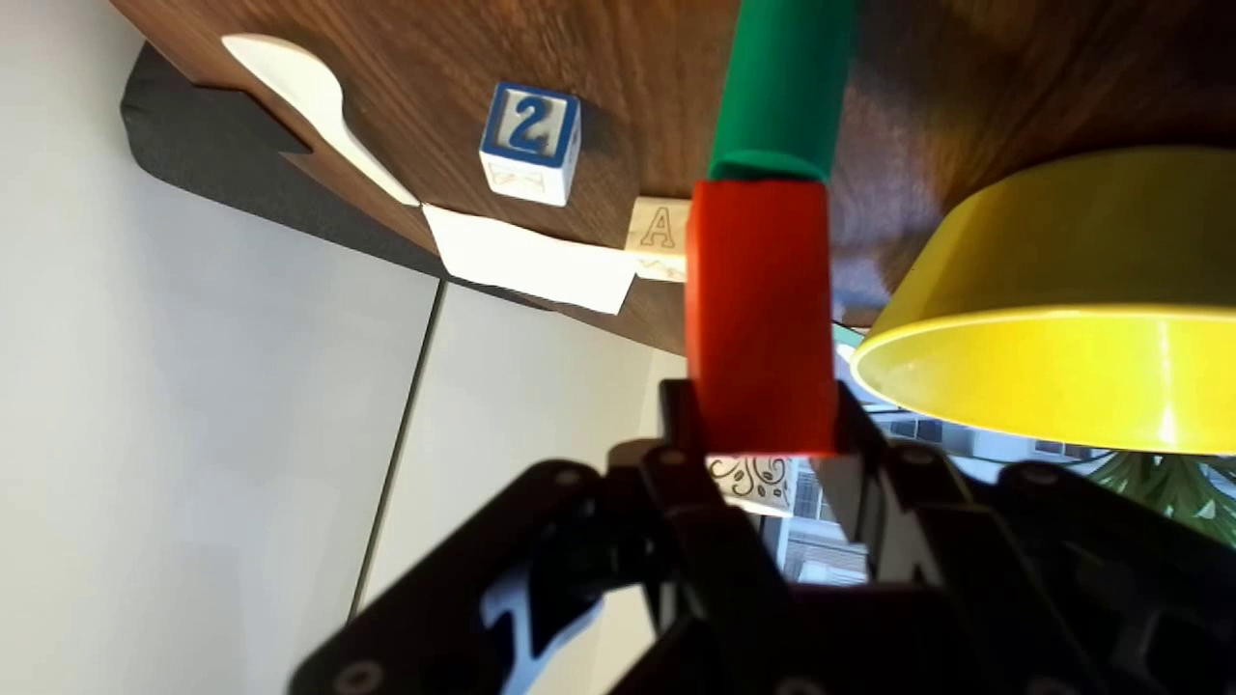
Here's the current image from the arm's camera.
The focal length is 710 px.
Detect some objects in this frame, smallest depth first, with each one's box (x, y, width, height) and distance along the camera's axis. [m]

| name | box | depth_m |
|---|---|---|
| green cylinder | [709, 0, 146, 181] | 0.160 |
| yellow bowl | [852, 147, 384, 307] | 0.181 |
| blue white letter block | [480, 82, 101, 125] | 0.248 |
| white spoon | [222, 34, 198, 172] | 0.264 |
| wooden letter block | [625, 196, 65, 87] | 0.312 |
| white paper piece | [422, 204, 214, 110] | 0.433 |
| green plant | [1087, 452, 149, 95] | 0.773 |

